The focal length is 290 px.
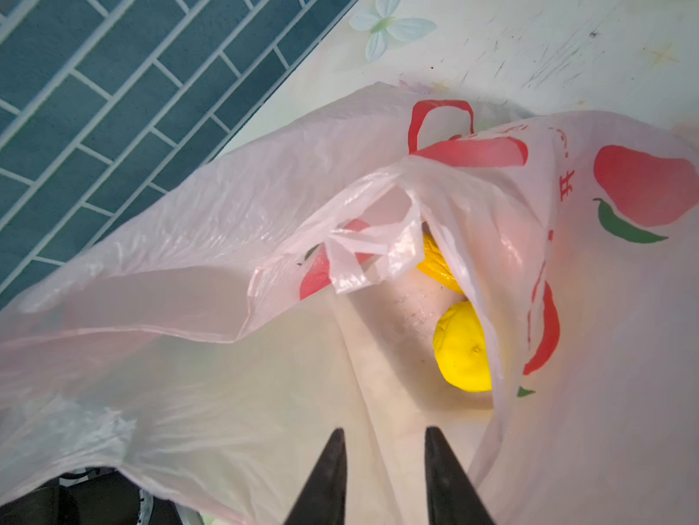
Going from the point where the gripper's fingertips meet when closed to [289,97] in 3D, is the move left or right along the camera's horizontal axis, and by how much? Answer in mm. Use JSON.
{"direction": "left", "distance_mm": 88}

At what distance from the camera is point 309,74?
409mm

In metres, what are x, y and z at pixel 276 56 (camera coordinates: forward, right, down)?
(0.444, -0.102, -0.276)

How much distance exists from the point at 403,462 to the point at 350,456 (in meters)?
0.04

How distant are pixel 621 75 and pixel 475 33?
15.6 cm

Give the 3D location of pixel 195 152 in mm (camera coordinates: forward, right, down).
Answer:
(464, -224, -150)

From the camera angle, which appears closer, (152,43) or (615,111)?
(615,111)

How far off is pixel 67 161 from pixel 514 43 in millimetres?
529

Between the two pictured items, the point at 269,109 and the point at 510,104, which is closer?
the point at 510,104

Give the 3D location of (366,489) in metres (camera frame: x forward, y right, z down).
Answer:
(0.235, 0.015, 0.173)

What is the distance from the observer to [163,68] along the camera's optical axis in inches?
14.99

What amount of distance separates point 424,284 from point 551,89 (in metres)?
0.23

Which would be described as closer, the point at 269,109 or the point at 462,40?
the point at 462,40

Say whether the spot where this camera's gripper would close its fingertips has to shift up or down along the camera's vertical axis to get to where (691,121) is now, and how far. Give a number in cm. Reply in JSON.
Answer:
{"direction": "up", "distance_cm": 16.8}

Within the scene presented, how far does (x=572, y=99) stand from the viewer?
0.894 feet

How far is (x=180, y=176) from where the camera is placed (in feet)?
1.55

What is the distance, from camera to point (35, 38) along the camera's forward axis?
12.32 inches

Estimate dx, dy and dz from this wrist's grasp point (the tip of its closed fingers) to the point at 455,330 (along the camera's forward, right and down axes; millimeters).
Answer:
(113, 68, -7)

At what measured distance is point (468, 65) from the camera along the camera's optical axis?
32.5cm

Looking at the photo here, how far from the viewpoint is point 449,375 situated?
0.21 m

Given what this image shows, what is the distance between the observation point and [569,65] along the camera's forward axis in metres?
0.28

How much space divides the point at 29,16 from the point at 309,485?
1.455 ft

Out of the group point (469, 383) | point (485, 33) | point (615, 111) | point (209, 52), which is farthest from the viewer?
point (209, 52)

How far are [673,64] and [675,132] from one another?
0.07 meters

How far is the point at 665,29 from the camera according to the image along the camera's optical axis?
25.9 cm

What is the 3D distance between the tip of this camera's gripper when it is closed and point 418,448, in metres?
0.17

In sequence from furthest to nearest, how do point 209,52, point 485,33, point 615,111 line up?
point 209,52, point 485,33, point 615,111
